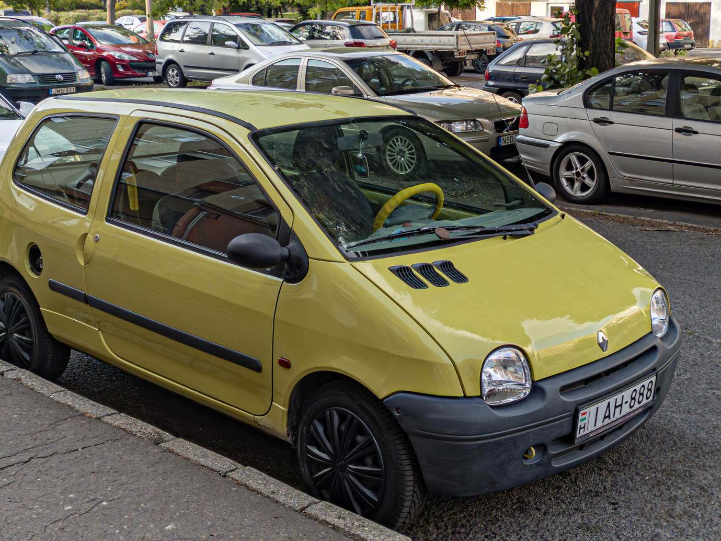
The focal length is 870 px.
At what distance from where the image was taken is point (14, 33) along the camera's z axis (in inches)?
687

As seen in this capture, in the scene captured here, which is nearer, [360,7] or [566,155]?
[566,155]

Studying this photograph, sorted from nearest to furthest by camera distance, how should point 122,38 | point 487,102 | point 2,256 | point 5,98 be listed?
point 2,256 → point 5,98 → point 487,102 → point 122,38

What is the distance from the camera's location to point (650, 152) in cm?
878

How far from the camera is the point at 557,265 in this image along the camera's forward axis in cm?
371

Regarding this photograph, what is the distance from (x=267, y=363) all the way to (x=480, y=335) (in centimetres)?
92

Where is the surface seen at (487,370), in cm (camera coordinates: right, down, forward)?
(45, 35, 307)

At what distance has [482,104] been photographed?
435 inches

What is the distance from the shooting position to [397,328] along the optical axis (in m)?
3.12

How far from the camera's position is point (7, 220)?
15.6 ft

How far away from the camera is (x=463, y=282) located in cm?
340

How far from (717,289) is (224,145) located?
13.7ft

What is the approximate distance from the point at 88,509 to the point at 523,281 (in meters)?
1.91

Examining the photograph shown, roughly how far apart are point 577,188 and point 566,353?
6.74 meters

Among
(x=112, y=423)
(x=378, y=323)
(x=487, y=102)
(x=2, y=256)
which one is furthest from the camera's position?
(x=487, y=102)

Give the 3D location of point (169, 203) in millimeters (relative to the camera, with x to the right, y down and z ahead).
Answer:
(-887, -312, 4021)

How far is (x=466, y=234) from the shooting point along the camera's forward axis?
3783 mm

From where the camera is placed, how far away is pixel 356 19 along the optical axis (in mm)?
31234

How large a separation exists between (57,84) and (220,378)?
48.9 ft

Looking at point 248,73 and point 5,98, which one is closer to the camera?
point 5,98

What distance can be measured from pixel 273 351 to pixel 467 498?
3.44 ft

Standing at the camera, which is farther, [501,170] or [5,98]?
[5,98]

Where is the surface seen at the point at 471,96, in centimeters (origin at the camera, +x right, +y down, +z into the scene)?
(145, -228, 1134)
